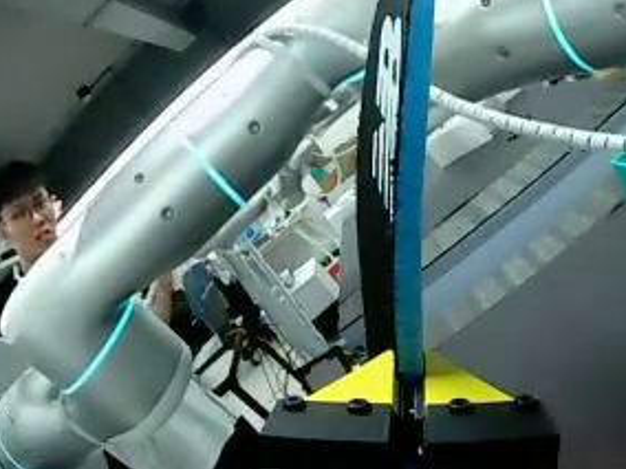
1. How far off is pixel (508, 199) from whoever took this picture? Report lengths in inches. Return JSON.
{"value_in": 49.3}
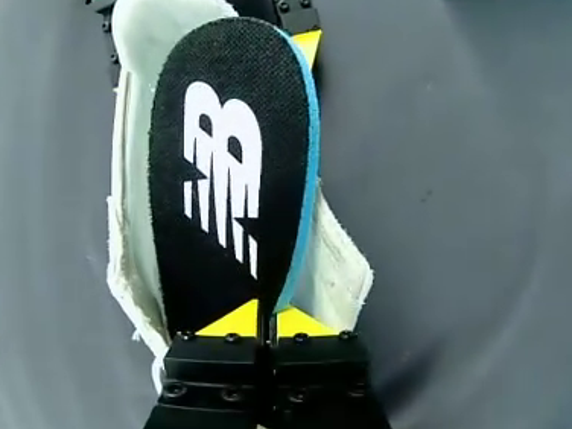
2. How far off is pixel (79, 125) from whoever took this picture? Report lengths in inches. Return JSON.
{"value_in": 8.7}
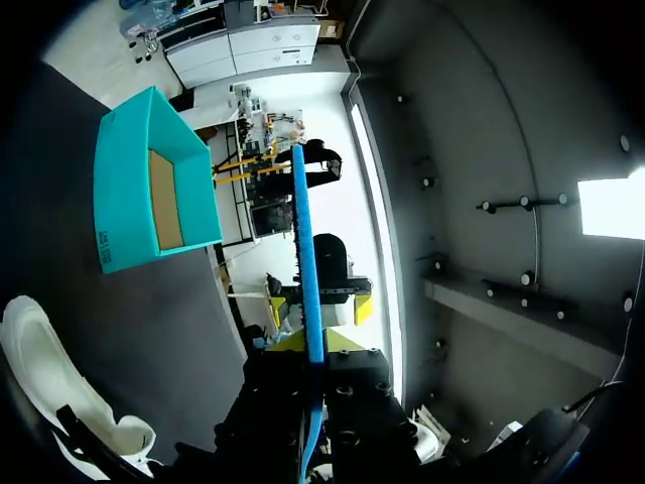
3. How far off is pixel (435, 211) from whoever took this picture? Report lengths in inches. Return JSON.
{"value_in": 111.4}
